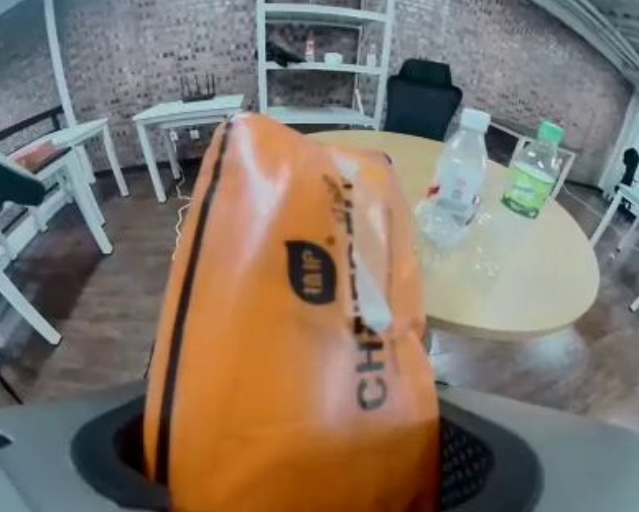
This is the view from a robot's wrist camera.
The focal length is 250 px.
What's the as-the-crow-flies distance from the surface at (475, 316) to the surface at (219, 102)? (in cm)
~210.4 centimeters

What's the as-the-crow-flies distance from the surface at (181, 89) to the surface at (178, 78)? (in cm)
~12.4 centimeters

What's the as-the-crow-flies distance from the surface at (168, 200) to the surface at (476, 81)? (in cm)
~358.7 centimeters

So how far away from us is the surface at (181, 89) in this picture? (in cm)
~200.3 centimeters

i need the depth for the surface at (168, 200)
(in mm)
~1928 millimeters

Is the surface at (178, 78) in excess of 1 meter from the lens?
yes

